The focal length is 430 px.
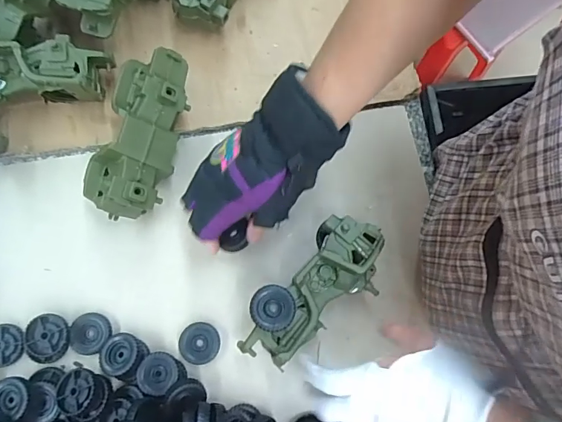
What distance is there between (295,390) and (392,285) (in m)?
0.165

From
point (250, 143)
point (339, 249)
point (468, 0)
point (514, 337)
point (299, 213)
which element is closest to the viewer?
point (468, 0)

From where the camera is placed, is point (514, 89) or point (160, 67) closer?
point (160, 67)

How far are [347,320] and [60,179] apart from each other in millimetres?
382

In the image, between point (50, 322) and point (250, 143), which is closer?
point (250, 143)

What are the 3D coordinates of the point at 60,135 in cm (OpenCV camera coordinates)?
(-26.8, -9.2, 52.3)

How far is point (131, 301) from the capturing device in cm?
49.8

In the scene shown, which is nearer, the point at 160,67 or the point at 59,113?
the point at 160,67

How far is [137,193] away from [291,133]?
18.4cm

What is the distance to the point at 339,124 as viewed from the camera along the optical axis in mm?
375

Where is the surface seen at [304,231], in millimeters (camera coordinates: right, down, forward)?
(28, 25, 523)

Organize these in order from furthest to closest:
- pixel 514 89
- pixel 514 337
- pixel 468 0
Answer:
pixel 514 89 → pixel 514 337 → pixel 468 0

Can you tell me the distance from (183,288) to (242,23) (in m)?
0.353

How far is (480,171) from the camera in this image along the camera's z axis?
399 millimetres

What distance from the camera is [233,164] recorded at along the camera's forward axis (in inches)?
15.69

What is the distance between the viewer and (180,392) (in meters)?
0.450

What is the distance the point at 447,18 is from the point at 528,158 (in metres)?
0.160

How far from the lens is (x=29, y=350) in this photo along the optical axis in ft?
1.491

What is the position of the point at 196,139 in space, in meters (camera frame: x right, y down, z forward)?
(-0.105, -0.088, 0.534)

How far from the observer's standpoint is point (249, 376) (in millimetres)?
482

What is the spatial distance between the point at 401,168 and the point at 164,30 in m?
0.358

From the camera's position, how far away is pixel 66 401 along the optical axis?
1.422 feet

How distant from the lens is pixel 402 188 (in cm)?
53.3
